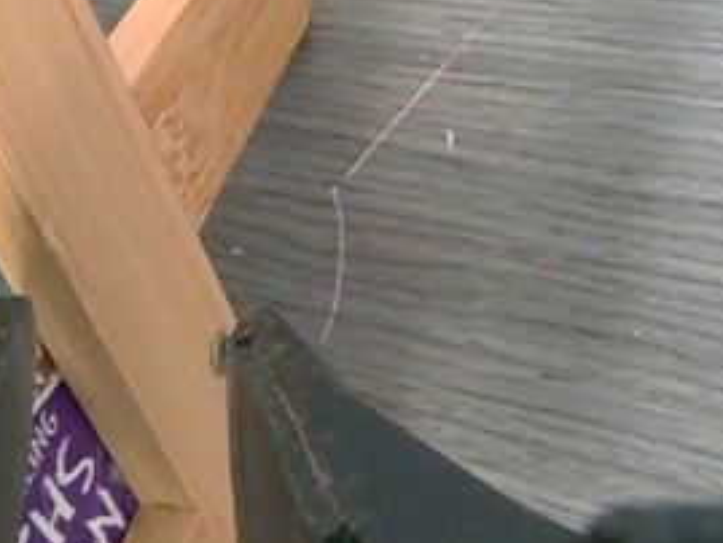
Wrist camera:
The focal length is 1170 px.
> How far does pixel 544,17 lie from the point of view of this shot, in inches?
Its depth is about 8.2 in.
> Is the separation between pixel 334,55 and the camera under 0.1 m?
no
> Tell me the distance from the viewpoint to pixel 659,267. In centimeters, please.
It's roughly 20.2 cm from the lens.
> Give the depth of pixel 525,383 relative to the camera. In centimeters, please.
20.9 cm, roughly.
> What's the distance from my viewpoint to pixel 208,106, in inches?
Approximately 7.4 in.
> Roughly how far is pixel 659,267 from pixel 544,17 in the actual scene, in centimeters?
Close to 4.7 cm.
